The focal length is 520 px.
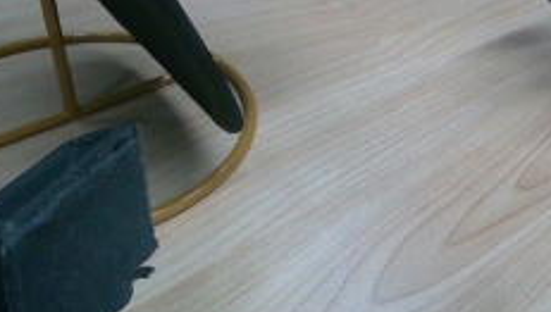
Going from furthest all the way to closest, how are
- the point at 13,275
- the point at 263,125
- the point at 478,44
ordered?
the point at 478,44, the point at 263,125, the point at 13,275

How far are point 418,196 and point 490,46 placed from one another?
6.35 inches

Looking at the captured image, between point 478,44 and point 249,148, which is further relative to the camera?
point 478,44

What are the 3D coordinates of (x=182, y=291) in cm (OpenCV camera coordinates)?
(-2.9, 4.3, 17.1)

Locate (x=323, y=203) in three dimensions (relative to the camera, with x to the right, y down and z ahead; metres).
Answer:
(0.019, 0.018, 0.203)

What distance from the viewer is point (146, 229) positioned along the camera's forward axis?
0.093m

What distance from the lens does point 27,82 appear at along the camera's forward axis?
267 mm

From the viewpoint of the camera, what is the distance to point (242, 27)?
32.5cm

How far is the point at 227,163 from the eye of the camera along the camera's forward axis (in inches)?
8.45

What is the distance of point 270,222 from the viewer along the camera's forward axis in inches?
7.66

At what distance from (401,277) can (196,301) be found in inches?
2.67

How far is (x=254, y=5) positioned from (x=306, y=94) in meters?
0.116

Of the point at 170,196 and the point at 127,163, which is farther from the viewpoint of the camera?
the point at 170,196

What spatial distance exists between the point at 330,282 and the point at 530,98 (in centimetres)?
16.9

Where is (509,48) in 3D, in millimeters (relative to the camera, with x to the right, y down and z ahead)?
(149, -69, 313)

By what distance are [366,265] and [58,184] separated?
0.127 metres

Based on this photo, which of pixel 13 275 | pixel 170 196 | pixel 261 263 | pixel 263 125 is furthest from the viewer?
pixel 263 125

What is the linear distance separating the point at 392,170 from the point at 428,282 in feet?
0.192

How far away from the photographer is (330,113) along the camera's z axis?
0.828 feet

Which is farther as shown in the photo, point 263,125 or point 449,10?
point 449,10

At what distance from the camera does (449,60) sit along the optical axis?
29.9 centimetres

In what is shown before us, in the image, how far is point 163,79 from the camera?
0.266m

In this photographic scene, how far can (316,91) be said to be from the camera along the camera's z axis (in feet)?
0.879
